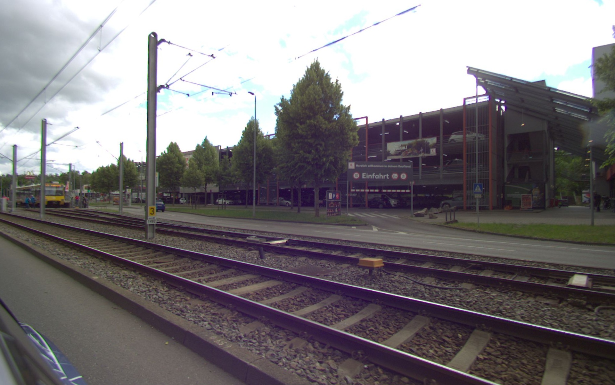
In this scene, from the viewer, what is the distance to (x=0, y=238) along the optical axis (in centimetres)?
1182

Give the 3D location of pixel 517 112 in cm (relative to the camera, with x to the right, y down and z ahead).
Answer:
(2431, -863, 3611)

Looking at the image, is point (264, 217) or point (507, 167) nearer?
point (264, 217)

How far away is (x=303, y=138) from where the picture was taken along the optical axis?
25.8m

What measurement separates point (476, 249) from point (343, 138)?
16.9 m

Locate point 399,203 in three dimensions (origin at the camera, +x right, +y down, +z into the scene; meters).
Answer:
(13.33, 1.67, 43.82)

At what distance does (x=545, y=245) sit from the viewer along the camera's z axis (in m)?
12.0

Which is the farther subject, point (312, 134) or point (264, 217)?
point (264, 217)

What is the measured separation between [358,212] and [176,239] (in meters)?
27.7

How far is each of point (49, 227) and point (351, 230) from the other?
16131 millimetres

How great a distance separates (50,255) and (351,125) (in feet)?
72.2

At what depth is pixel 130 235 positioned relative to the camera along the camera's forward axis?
1239cm

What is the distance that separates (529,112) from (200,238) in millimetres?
38595

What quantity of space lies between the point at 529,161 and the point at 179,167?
5195 centimetres

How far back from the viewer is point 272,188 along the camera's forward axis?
180 ft

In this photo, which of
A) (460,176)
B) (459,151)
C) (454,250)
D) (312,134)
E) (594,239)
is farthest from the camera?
(459,151)

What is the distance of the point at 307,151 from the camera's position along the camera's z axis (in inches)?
1014

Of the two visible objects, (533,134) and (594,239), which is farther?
(533,134)

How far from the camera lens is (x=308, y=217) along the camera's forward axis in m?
27.7

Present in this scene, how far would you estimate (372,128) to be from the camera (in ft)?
140

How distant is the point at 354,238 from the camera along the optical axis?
1237cm

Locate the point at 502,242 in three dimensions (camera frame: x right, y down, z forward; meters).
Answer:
(8.16, 2.02, 13.08)

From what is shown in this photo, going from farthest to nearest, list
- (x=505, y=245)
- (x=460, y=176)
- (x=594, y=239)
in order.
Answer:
1. (x=460, y=176)
2. (x=594, y=239)
3. (x=505, y=245)
